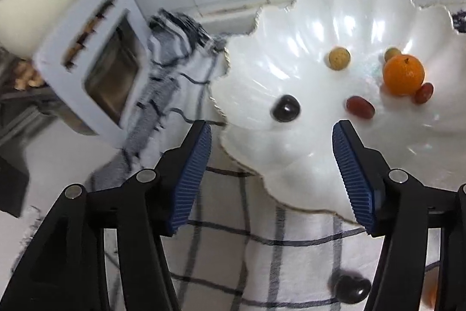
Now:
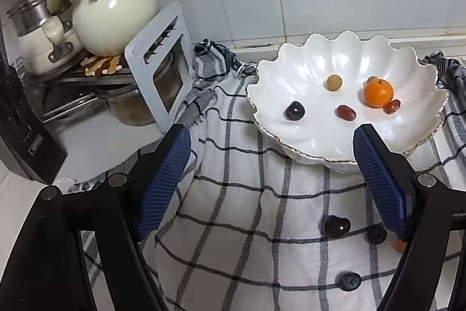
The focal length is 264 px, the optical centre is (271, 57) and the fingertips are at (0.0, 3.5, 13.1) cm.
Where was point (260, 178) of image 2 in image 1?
[243, 213]
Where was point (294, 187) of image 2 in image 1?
[292, 228]
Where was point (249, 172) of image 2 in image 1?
[227, 203]
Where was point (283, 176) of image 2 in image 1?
[275, 211]
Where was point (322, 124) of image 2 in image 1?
[327, 127]
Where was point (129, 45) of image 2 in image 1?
[41, 47]
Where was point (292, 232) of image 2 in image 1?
[293, 293]
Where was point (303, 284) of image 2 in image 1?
out of view
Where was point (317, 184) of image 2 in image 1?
[324, 224]
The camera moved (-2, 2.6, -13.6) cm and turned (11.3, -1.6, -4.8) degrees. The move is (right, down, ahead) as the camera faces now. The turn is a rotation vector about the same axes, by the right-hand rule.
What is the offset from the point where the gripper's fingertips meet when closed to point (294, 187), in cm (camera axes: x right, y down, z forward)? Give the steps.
In image 1: (292, 228)
Lens distortion: too large to triangulate
Depth by eye ≈ 29.9 cm
Right of the camera ≈ 2.9 cm
Down from the camera ≈ 16.1 cm
From the fingertips = (right, down, depth) − fingertips = (2.9, 16.1, 29.9) − (0.0, 3.5, 13.1) = (2.9, 12.6, 16.8) cm
Between the fingers? no
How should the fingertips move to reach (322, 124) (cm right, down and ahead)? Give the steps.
In image 1: (327, 127)
Lens distortion: small
With the camera's turn undone = (327, 127) rotated by (-11.3, 1.6, 4.8) degrees = (331, 193)
Parallax in y = 193 − 124 = 69 px
Pixels from centre = 193 − 57 = 136 px
Depth = (focal length × move down − pixels from centre × move ahead) / parallax = (264 × 2.6 − 136 × (-13.6)) / 69 = (686.4 − (-1849.6)) / 69 = 2536 / 69 = 36.8 cm
Right of the camera ≈ 7.4 cm
Down from the camera ≈ 9.7 cm
From the fingertips = (right, down, depth) − fingertips = (7.4, 9.7, 36.8) − (0.0, 3.5, 13.1) = (7.4, 6.2, 23.7) cm
Between the fingers? no
